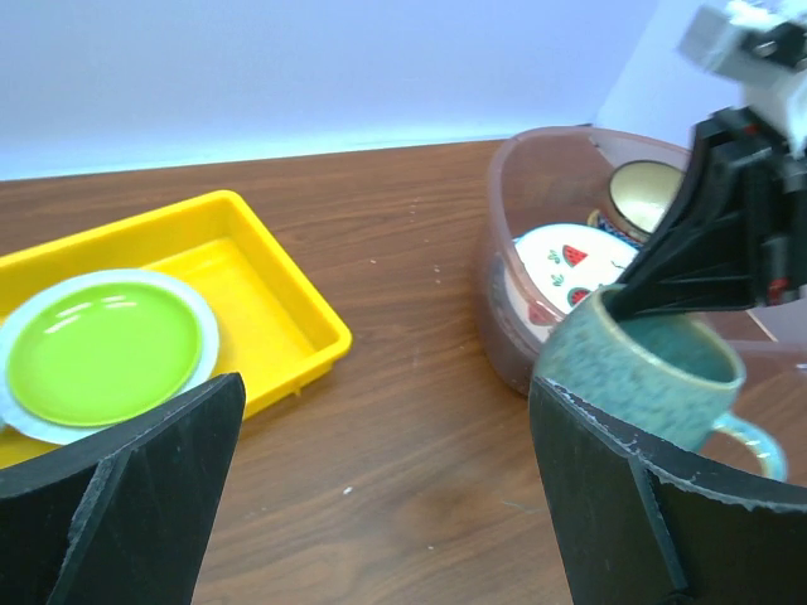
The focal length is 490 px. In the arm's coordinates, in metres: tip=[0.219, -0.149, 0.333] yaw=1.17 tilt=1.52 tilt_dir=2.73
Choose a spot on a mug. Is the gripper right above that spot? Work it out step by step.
Mug: at (660, 372)
Spot straight below the gripper: (317, 580)
Offset right in the image: about 0.151 m
Offset up in the image: about 0.054 m
Image right, in the arm's axes = (cos(yaw), sin(yaw)) = (cos(1.17), sin(1.17)) = (0.390, 0.921)
Image up, in the arm's axes = (-sin(yaw), cos(yaw)) = (-0.921, 0.390)
Move = offset right * image right + offset up * image up = 0.151 * (0.390, 0.921) + 0.054 * (-0.921, 0.390) = (0.009, 0.160) m
New position = tip + move = (0.219, -0.149) + (0.009, 0.160) = (0.228, 0.011) m
Distance to move = sqrt(0.009^2 + 0.160^2) = 0.160 m
Lined up (within 0.02 m)? 0.160 >= 0.02, so no
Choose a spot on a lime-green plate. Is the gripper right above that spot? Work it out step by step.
Lime-green plate: at (107, 352)
Spot straight below the gripper: (317, 580)
Offset right in the image: about -0.208 m
Offset up in the image: about 0.169 m
Image right, in the arm's axes = (cos(yaw), sin(yaw)) = (cos(1.17), sin(1.17)) = (0.390, 0.921)
Image up, in the arm's axes = (-sin(yaw), cos(yaw)) = (-0.921, 0.390)
Move = offset right * image right + offset up * image up = -0.208 * (0.390, 0.921) + 0.169 * (-0.921, 0.390) = (-0.237, -0.126) m
New position = tip + move = (0.219, -0.149) + (-0.237, -0.126) = (-0.018, -0.275) m
Distance to move = sqrt((-0.237)^2 + (-0.126)^2) = 0.268 m
Lined up (within 0.02 m)? 0.268 >= 0.02, so no
